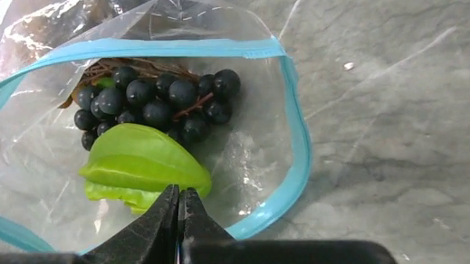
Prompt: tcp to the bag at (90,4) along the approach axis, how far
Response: 16.5 centimeters.

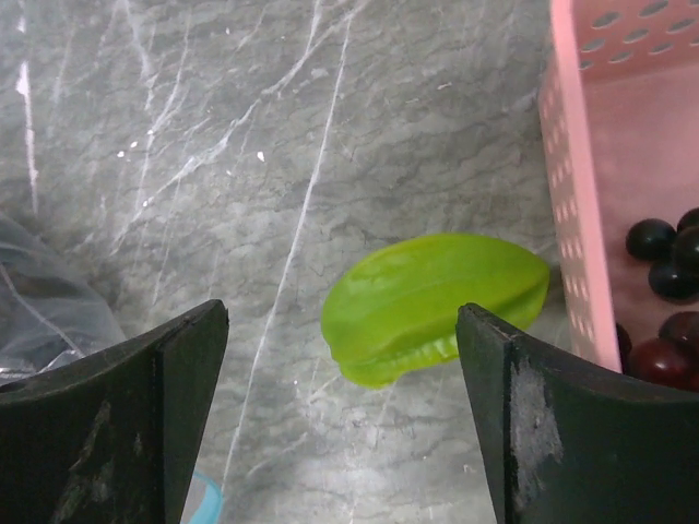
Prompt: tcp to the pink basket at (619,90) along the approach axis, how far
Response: 9.8 centimeters.

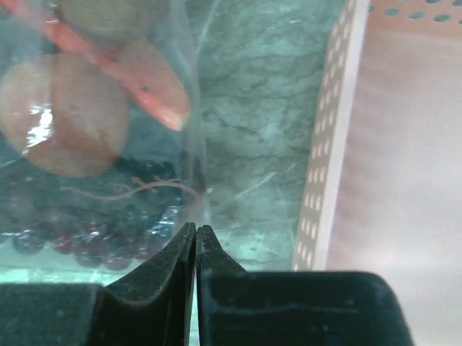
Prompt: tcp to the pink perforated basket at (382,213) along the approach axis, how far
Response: 4.3 centimeters.

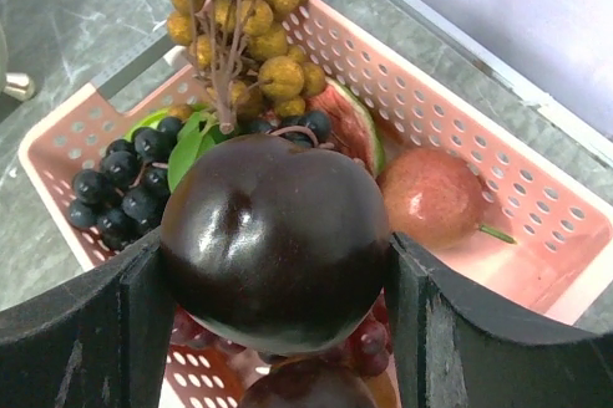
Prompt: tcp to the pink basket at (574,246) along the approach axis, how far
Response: 5.4 centimeters.

